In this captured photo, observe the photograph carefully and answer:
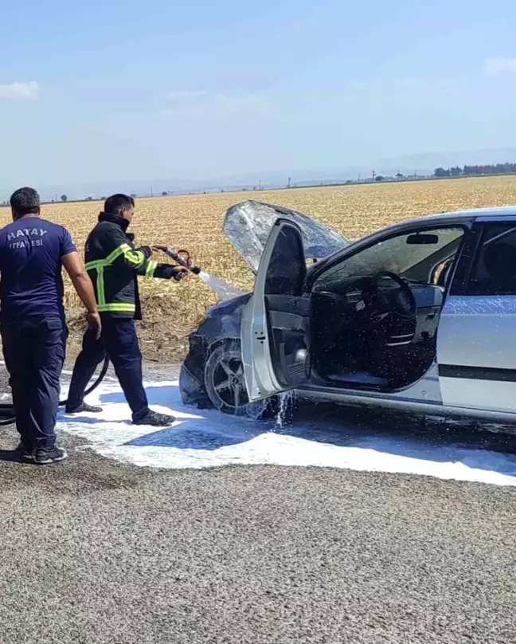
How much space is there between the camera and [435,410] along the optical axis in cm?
563

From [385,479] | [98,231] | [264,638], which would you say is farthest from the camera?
[98,231]

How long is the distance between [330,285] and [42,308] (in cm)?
227

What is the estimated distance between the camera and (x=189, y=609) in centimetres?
349

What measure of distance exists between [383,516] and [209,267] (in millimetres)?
14820

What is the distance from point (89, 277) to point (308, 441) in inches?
78.5

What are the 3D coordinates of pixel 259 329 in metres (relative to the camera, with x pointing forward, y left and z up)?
(5.91, -0.01, -0.05)

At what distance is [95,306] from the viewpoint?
5863 millimetres

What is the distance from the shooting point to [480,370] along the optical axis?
535cm

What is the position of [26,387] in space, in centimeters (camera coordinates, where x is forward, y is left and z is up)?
(566, 156, -44)

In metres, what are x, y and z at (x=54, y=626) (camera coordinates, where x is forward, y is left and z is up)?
(3.38, 0.82, -1.23)

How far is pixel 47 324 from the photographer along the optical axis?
554cm

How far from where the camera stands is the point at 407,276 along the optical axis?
275 inches

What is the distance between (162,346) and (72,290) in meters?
4.76

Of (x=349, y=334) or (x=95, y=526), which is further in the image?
(x=349, y=334)

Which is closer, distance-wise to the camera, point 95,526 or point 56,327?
point 95,526

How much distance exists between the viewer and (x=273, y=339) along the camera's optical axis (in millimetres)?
5973

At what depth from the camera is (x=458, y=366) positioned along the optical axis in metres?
5.44

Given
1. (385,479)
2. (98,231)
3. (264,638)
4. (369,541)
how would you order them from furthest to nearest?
1. (98,231)
2. (385,479)
3. (369,541)
4. (264,638)

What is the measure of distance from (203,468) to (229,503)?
2.26 ft

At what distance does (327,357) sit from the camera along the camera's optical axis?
6457mm

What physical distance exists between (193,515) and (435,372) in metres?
1.97

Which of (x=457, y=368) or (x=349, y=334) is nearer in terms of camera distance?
(x=457, y=368)
